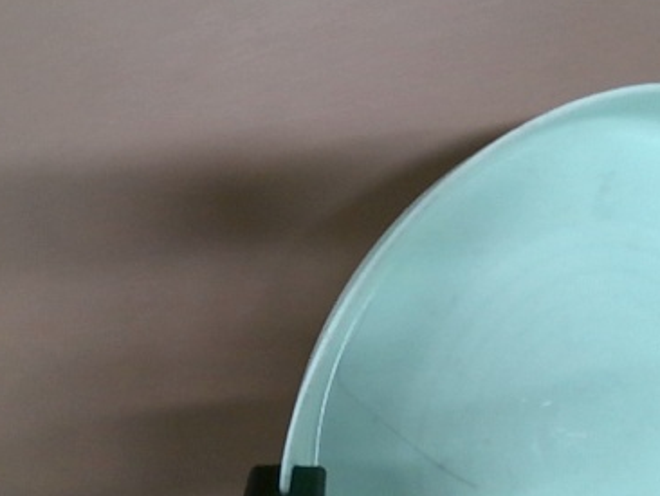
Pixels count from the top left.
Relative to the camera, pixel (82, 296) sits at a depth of 19.7 cm.
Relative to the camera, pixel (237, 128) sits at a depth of 18.9 cm.
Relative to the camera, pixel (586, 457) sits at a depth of 18.6 cm.
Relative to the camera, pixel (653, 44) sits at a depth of 19.0 cm.
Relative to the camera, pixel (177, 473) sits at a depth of 21.3 cm.
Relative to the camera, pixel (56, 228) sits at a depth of 19.2 cm.
